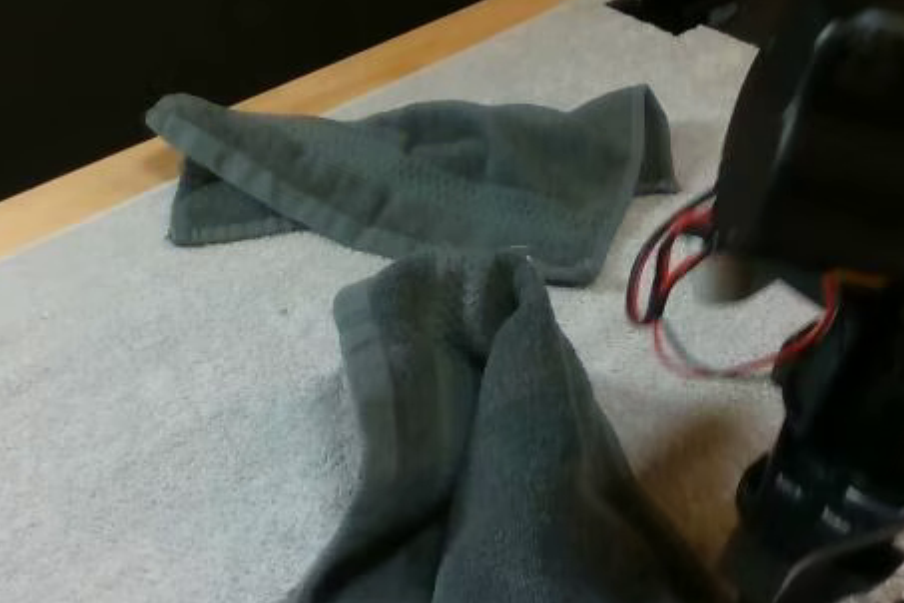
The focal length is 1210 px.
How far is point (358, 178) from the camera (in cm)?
69.0
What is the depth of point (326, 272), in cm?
66.1
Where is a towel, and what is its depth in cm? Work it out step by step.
Location: (541, 182)
Edges: (177, 193), (674, 184)
Apparent span = sqrt((674 - 177)^2 + (193 - 184)^2) = 497 px
Actual span: about 28.7 cm
Distance = focal length * actual span / apparent span = 1210 * 28.7 / 497 = 69.9 cm
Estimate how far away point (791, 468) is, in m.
0.36
